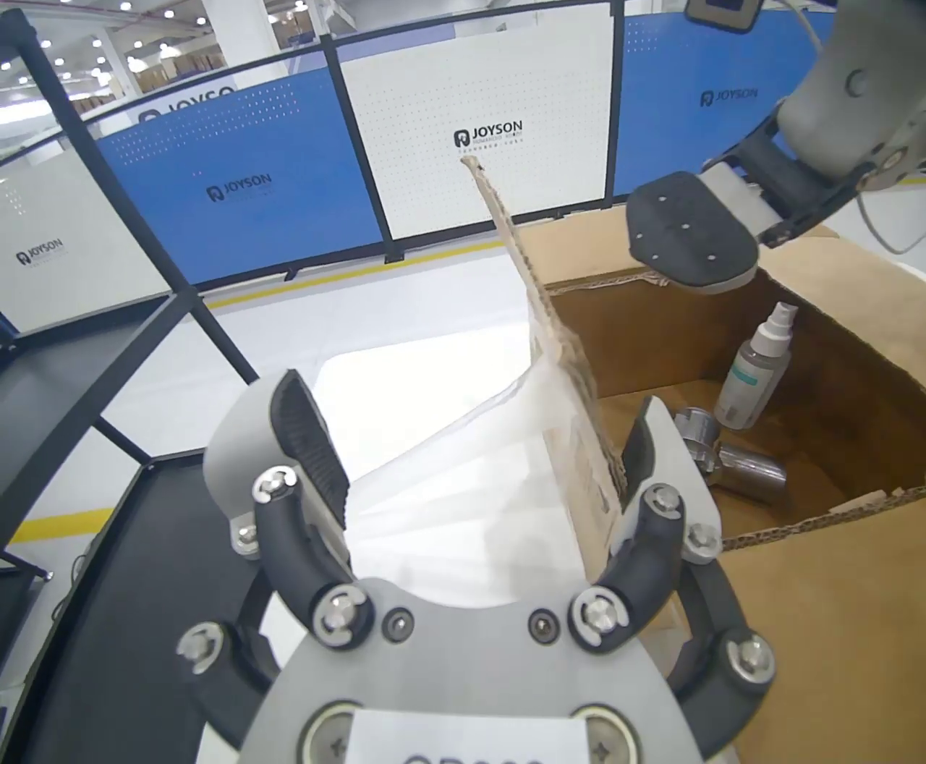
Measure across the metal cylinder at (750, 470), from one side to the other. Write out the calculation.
Real span ≈ 3.7 cm
Opposite edges: (743, 494), (756, 453)
Span in pixels = sqrt((756 - 743)^2 + (494 - 453)^2) = 43 px
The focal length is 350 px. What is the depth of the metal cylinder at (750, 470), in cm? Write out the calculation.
Distance from the camera = focal length * real span / span in pixels = 350 * 3.7 / 43 = 30.1 cm
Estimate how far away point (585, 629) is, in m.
0.056
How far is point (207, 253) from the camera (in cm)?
224.1
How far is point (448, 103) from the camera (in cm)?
185.3
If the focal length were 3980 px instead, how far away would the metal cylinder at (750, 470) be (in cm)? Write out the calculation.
Distance from the camera = focal length * real span / span in pixels = 3980 * 3.7 / 43 = 342.5 cm
